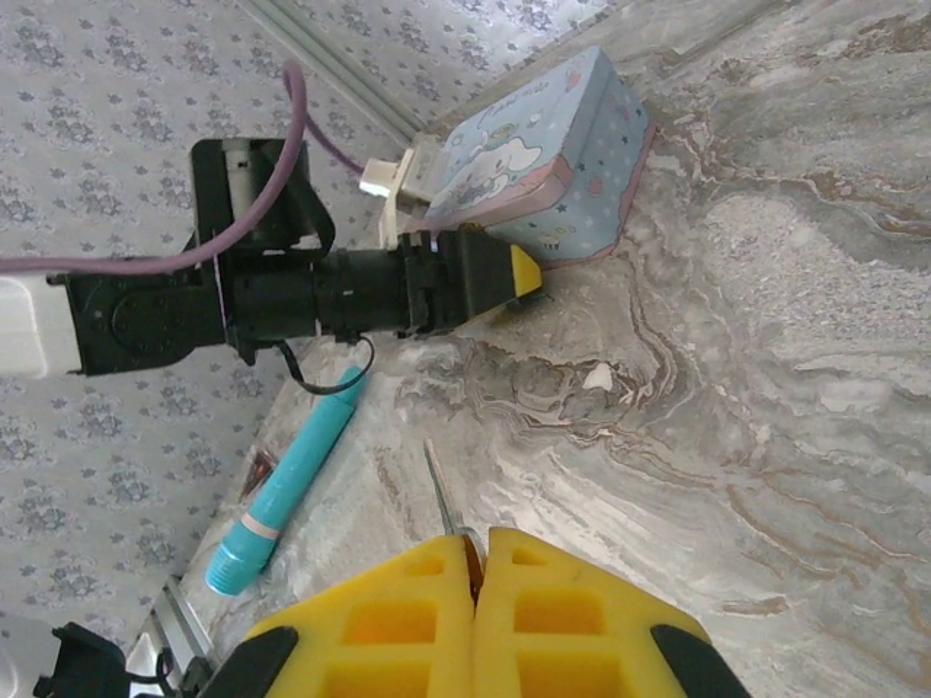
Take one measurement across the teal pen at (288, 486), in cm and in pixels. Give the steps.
Actual span ≈ 23.5 cm
Edge pixels: (217, 592), (365, 374)
Span in the image = sqrt((365 - 217)^2 + (592 - 374)^2) = 263 px
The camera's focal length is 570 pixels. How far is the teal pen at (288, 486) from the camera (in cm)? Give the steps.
Distance from the camera = focal length * actual span / span in the image = 570 * 23.5 / 263 = 50.9 cm
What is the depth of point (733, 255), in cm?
30.8
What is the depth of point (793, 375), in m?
0.250
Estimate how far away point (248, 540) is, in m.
0.507
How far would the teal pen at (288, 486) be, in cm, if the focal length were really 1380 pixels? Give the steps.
Distance from the camera = focal length * actual span / span in the image = 1380 * 23.5 / 263 = 123.3 cm
